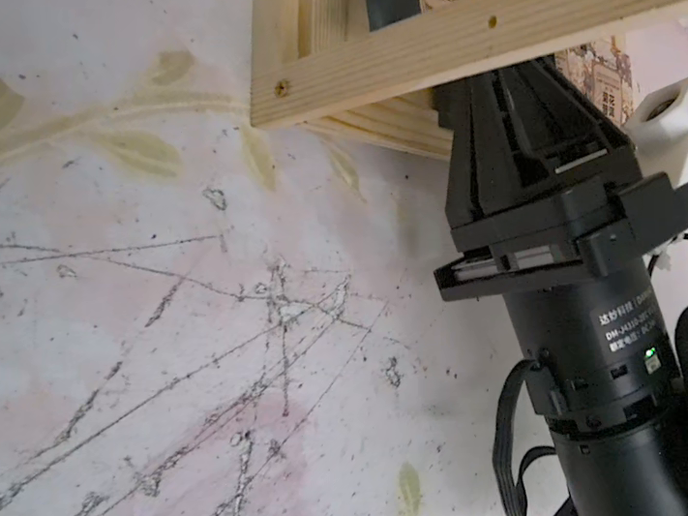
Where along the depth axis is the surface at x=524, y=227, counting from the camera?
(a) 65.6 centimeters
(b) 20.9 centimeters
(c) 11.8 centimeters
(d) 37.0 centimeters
(b) 20.9 centimeters

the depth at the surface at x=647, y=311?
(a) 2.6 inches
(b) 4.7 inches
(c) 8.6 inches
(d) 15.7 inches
(c) 8.6 inches

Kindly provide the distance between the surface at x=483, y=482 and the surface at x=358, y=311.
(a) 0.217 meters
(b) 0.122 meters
(b) 0.122 meters

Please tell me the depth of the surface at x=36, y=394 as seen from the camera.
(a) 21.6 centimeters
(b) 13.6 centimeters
(a) 21.6 centimeters

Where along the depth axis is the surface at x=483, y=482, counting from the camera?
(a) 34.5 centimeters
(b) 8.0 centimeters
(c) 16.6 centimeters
(a) 34.5 centimeters

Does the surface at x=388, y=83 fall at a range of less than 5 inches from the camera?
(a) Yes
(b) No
(b) No

